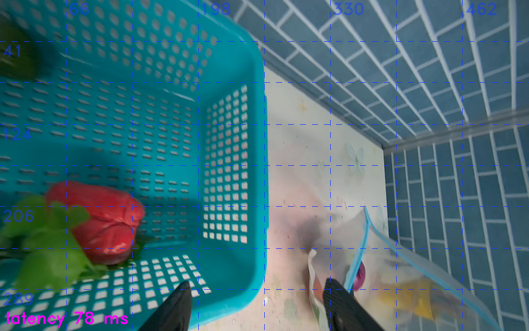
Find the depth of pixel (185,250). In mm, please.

221 mm

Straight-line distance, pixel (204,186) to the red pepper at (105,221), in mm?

115 mm

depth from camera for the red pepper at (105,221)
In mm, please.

155 mm

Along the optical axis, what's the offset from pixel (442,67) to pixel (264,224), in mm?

-206 mm

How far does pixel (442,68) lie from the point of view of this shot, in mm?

384 mm

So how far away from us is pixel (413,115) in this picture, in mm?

548 mm

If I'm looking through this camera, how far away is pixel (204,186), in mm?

253 mm

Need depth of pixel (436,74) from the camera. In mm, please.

397 mm

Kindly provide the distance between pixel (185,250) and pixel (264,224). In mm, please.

110 mm

